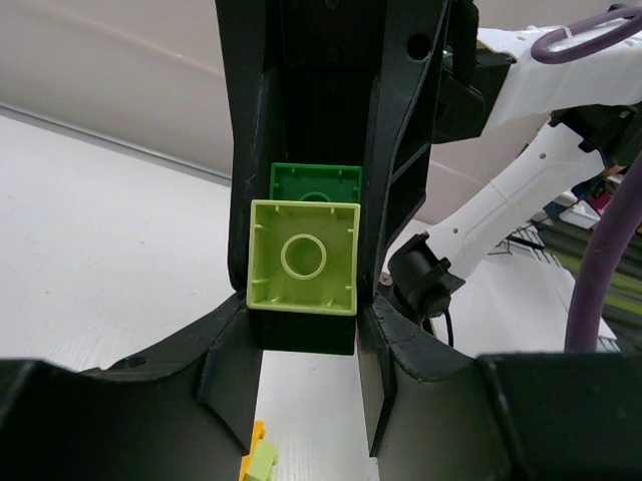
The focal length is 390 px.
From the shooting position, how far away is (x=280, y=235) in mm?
118

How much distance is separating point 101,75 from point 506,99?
61.1 cm

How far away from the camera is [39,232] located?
0.449 meters

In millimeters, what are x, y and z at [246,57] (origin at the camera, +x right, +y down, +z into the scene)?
(-26, -63, 130)

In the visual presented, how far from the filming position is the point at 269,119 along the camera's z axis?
0.432 ft

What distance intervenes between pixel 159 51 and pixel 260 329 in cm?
61.5

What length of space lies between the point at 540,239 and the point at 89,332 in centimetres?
105.7

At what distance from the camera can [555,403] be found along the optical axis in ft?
0.102

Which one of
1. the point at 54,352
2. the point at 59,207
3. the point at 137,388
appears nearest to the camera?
the point at 137,388

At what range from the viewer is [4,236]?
427 mm

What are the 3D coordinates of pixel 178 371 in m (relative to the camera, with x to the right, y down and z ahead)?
(-0.025, 0.021, 0.066)

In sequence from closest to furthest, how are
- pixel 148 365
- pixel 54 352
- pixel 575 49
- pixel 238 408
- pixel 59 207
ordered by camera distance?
pixel 148 365 → pixel 238 408 → pixel 575 49 → pixel 54 352 → pixel 59 207

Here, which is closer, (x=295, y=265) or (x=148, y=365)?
(x=148, y=365)

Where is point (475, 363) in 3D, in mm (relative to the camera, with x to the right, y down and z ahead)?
(15, 11, 38)

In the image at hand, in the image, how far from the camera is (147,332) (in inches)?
16.41

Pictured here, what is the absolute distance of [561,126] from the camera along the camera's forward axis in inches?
15.86

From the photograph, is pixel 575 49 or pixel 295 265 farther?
pixel 575 49

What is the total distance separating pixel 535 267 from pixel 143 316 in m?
0.849

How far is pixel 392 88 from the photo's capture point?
122mm

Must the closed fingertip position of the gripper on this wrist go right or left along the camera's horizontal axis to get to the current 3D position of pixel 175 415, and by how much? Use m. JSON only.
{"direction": "left", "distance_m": 0.017}

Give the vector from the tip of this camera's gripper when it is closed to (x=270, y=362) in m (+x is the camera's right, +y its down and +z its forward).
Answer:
(-0.056, 0.118, 0.303)

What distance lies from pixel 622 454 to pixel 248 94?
5.03 inches

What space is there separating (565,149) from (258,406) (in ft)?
1.356

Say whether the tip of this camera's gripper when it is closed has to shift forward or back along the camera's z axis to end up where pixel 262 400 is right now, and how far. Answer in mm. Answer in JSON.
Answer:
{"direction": "forward", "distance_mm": 266}

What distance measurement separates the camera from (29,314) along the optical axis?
1.249 feet

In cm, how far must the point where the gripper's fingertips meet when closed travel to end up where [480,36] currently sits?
24.6

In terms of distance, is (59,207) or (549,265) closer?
(59,207)
